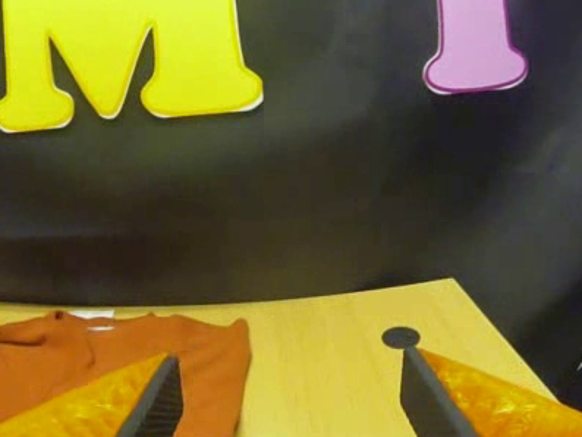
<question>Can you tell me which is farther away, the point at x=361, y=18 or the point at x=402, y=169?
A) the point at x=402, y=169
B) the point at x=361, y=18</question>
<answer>A) the point at x=402, y=169</answer>
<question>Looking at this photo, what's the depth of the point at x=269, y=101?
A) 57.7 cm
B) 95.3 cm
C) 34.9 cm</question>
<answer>A) 57.7 cm</answer>
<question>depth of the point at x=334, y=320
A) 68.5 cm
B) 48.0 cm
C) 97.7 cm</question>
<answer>A) 68.5 cm</answer>
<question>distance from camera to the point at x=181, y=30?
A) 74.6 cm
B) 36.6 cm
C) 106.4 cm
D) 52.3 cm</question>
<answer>D) 52.3 cm</answer>
